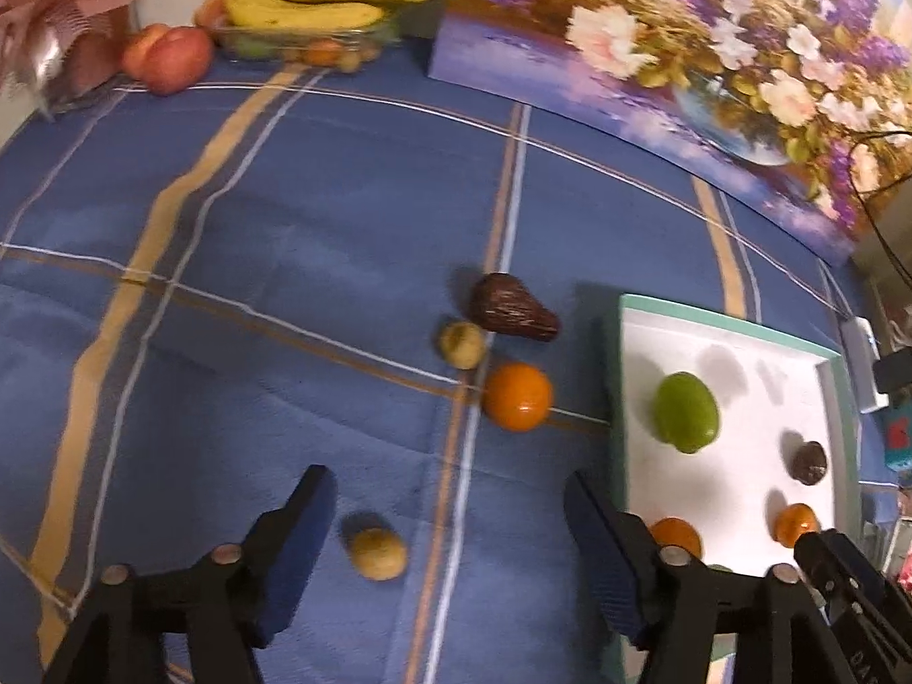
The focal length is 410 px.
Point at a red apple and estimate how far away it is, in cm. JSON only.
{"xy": [179, 60], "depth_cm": 24.5}
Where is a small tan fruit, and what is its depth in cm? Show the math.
Position in the image: (463, 345)
Endpoints: (441, 330), (482, 358)
Size in pixels = √((482 − 441)² + (358 − 330)²) = 50 px
True size ≈ 2.6 cm
Distance from the camera = focal length × true size ÷ size in pixels = 410 × 2.6 ÷ 50 = 21.3 cm
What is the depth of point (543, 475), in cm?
21.0
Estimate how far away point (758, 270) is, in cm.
30.5
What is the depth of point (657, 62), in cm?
26.3
